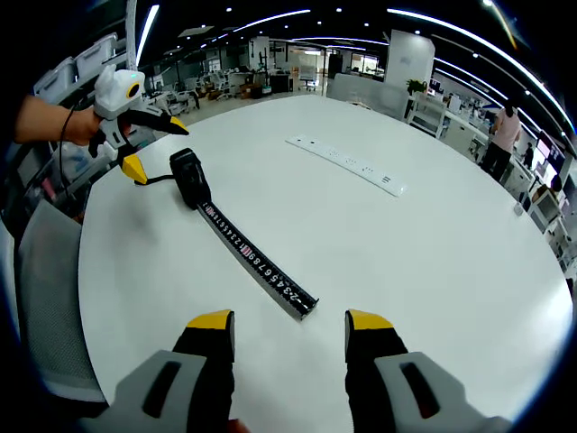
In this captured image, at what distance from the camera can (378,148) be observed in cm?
45.2

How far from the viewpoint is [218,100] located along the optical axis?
12.717 ft

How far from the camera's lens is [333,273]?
21.8 centimetres

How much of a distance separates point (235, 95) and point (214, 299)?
17.239 feet

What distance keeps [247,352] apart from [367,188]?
0.314 meters

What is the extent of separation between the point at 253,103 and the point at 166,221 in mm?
4123

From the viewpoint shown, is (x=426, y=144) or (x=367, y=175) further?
(x=426, y=144)

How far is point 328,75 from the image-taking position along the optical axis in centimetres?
461.5

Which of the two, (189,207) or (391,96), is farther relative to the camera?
(391,96)

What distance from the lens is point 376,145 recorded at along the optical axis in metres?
0.461

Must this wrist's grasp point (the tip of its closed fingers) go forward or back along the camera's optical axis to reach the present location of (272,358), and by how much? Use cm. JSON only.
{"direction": "forward", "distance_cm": 2.7}

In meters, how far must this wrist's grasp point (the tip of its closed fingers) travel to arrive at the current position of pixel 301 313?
0.052

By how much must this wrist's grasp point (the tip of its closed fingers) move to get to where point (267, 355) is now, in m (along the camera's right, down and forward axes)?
(-0.029, 0.069, 0.029)

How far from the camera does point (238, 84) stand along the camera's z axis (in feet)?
12.573

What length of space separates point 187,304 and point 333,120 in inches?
26.10

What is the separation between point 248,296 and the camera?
0.647 feet

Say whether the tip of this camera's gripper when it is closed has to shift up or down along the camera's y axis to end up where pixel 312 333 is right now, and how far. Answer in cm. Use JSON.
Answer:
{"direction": "down", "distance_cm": 5.1}

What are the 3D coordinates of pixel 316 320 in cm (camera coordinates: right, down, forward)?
(2.6, 10.2, 18.1)

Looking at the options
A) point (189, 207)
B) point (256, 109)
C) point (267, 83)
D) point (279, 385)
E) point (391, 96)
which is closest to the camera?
point (279, 385)

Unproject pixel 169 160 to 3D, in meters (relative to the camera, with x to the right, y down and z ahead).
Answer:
(-0.329, -0.168, 0.414)

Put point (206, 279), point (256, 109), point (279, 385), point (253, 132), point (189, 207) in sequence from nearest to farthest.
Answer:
point (279, 385) → point (206, 279) → point (189, 207) → point (253, 132) → point (256, 109)

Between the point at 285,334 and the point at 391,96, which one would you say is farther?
the point at 391,96

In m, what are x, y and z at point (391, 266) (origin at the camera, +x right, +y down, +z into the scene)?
(0.130, 0.057, 0.221)

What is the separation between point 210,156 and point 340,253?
1.196 ft

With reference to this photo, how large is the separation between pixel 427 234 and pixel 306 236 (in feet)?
0.668

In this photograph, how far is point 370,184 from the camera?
33.7 centimetres

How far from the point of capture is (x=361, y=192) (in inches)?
12.54
